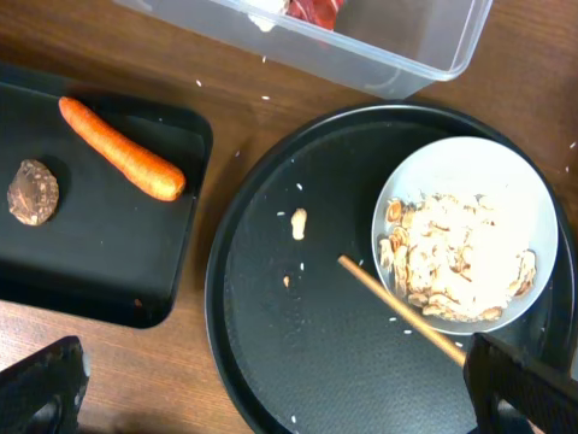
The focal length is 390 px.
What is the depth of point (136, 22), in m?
0.365
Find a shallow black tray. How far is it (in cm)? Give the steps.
Location: (89, 265)
Edges: (2, 298), (56, 78)
Apparent size = √((56 − 2)² + (298 − 78)²) = 227 px
True size ≈ 19.7 cm
Depth = focal length × true size / apparent size = 390 × 19.7 / 227 = 33.8 cm
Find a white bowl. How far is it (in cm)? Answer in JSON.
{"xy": [461, 166], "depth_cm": 38.3}
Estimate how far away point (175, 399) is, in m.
0.360
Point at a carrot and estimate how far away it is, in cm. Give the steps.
Location: (148, 170)
Edges: (60, 111), (181, 193)
Apparent size = √((181 − 60)² + (193 − 111)²) = 146 px
True size ≈ 12.9 cm
Depth = focal length × true size / apparent size = 390 × 12.9 / 146 = 34.5 cm
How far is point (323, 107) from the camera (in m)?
0.382
